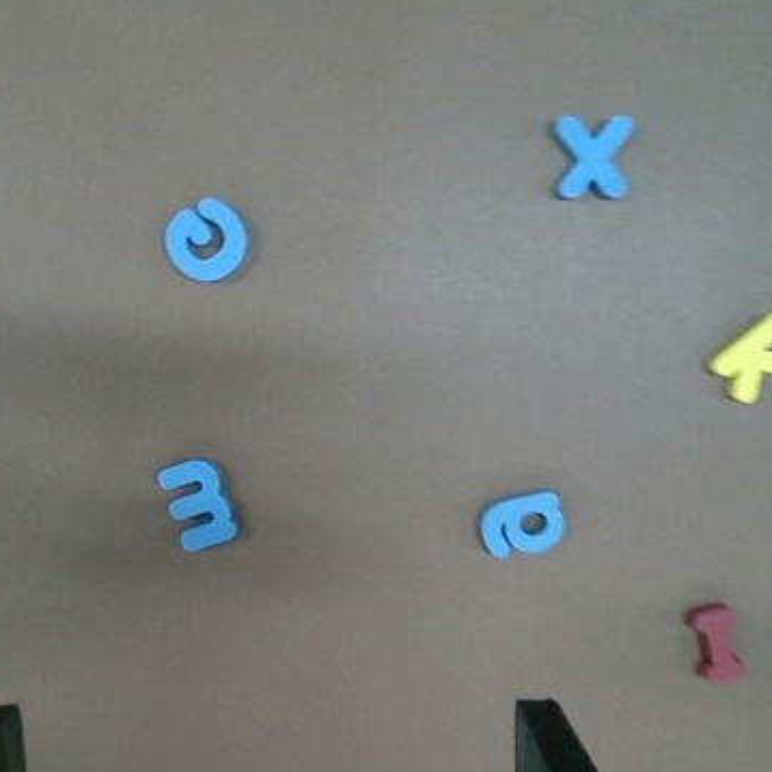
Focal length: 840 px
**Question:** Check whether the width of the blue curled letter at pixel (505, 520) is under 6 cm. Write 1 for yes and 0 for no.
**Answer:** 1

